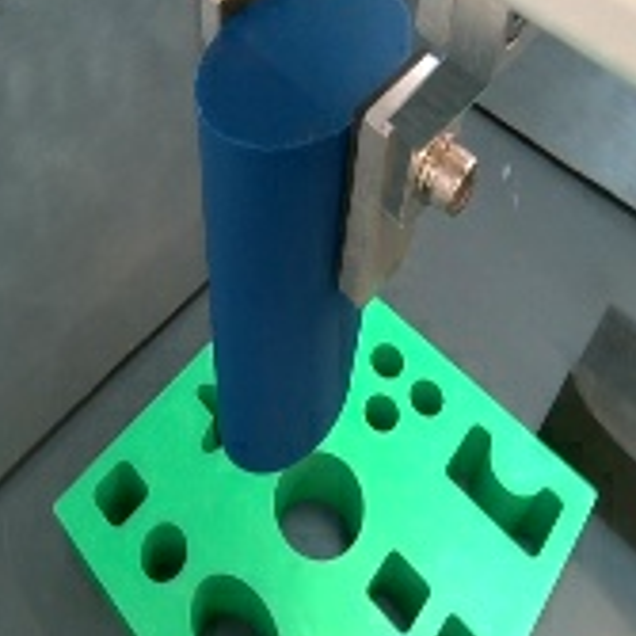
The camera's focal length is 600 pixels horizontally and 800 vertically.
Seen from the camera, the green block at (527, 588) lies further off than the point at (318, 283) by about 0.198 metres.
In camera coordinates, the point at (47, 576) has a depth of 0.359 metres.
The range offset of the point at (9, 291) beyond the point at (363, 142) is 0.320 metres.
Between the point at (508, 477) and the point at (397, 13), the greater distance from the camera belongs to the point at (508, 477).
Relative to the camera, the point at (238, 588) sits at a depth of 0.328 metres.
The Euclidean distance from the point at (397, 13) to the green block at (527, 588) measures 0.274 metres.
